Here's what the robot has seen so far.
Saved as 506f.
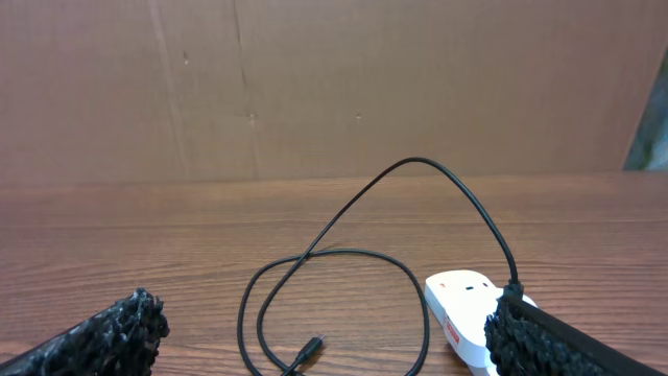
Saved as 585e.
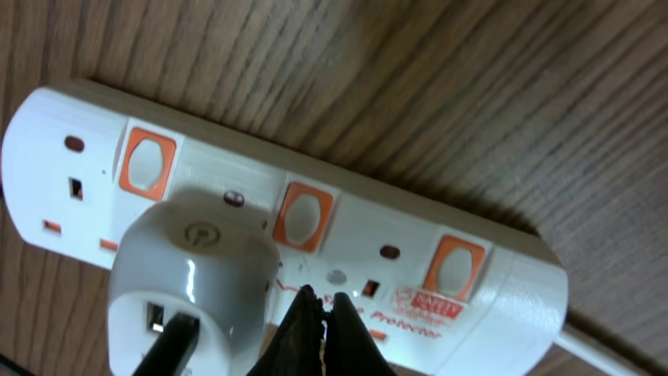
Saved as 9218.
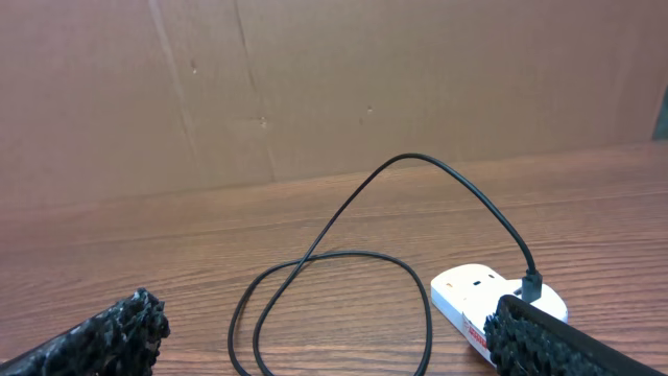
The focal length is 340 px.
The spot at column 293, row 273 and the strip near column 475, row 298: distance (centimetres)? ~19.7 cm.
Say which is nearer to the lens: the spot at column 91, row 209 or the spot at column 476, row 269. The spot at column 476, row 269.
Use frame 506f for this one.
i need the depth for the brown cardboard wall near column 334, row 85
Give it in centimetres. ~57.3 cm.
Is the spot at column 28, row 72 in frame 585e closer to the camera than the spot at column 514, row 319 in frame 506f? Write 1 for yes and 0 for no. 0
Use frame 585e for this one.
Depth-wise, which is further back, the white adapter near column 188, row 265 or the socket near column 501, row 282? The socket.
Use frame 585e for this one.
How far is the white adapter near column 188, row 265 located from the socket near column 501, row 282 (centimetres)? ~9.8 cm.
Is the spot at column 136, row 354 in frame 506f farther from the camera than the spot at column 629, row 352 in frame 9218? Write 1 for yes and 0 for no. 0
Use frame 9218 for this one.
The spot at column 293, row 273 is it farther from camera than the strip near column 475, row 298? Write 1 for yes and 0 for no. 1
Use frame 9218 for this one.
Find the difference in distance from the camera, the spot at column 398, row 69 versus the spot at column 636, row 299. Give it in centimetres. ~25.7 cm.
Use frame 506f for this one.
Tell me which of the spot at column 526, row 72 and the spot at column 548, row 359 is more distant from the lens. The spot at column 526, row 72.
